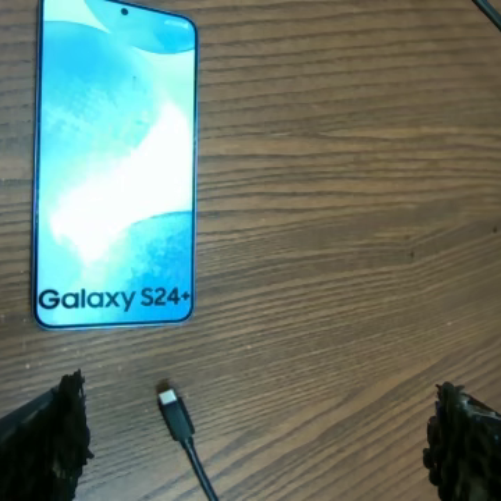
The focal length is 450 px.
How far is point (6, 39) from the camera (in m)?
0.202
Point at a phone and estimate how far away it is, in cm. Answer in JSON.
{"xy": [114, 217], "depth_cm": 21.8}
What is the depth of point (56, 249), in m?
0.207
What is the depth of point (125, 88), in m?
0.220
